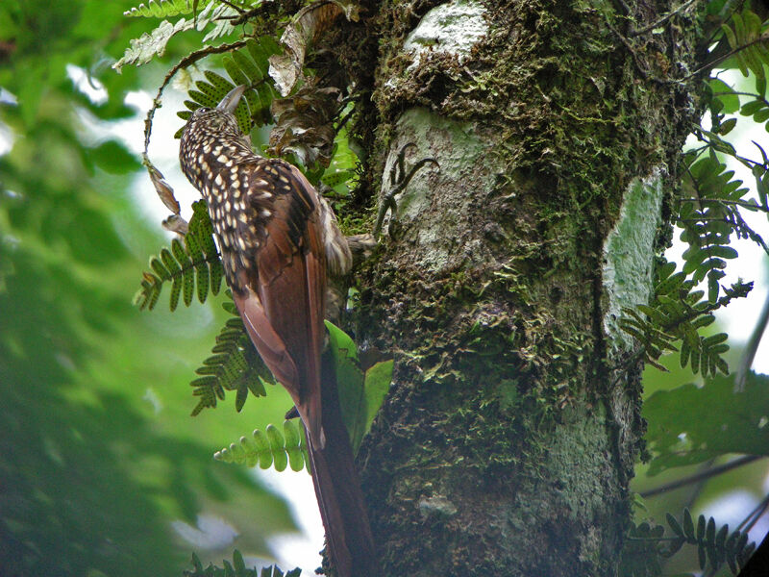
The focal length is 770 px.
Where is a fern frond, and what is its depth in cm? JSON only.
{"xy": [681, 322], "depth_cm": 31.3}
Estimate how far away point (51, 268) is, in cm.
40.8
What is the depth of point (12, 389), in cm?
39.3
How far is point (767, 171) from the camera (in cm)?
37.2
